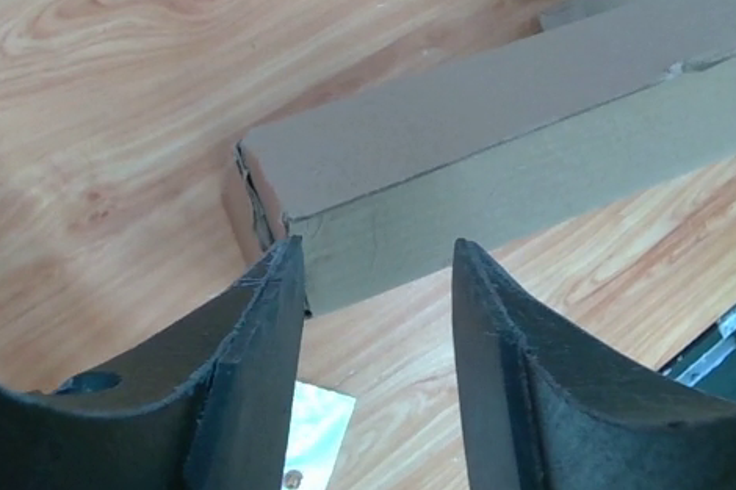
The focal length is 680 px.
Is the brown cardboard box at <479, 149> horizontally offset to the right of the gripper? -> yes
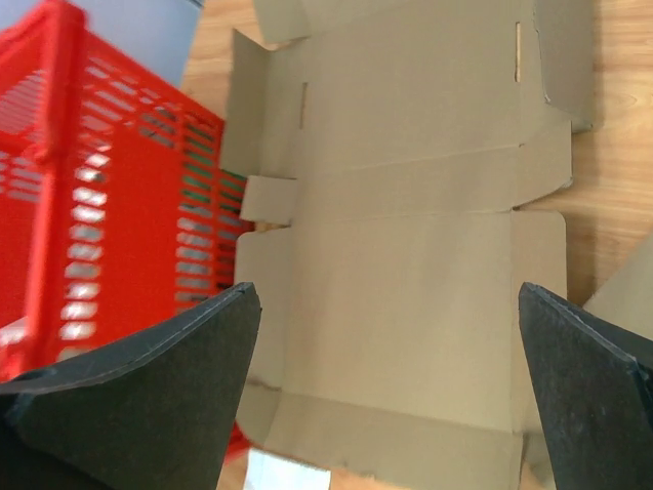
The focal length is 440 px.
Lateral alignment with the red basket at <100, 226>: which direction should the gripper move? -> left
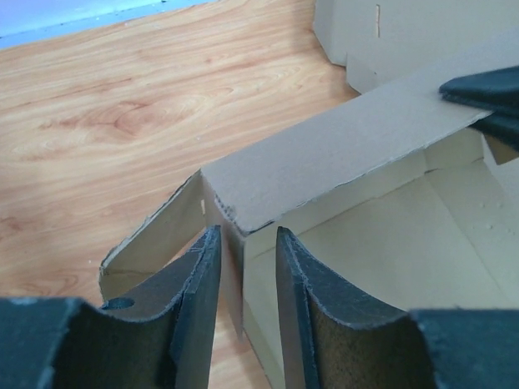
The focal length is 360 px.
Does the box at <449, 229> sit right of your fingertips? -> yes
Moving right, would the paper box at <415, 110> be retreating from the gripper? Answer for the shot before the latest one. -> yes
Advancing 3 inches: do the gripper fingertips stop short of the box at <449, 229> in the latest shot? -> yes
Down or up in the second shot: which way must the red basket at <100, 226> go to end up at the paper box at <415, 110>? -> up
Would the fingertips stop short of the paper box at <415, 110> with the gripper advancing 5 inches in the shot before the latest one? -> yes
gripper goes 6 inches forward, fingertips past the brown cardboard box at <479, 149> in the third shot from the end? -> yes
